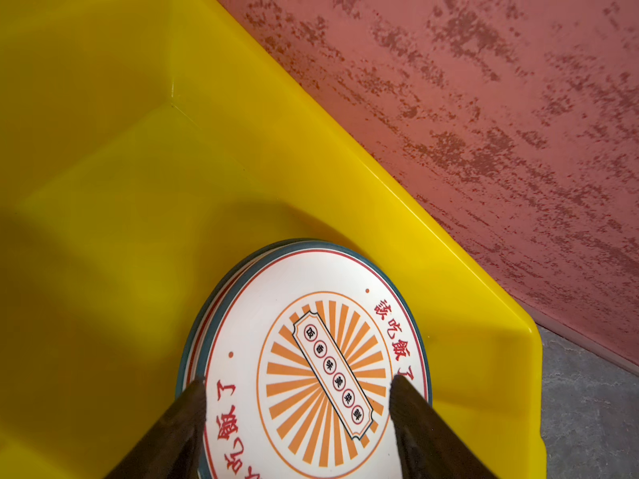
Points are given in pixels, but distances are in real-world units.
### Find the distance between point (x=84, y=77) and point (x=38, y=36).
0.032 metres

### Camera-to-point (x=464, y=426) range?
0.214 metres

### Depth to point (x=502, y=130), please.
0.213 metres

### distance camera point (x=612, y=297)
0.383 metres

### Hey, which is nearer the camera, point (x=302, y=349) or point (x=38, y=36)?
point (x=38, y=36)

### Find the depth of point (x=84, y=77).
0.143 metres

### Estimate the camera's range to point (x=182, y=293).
0.189 metres

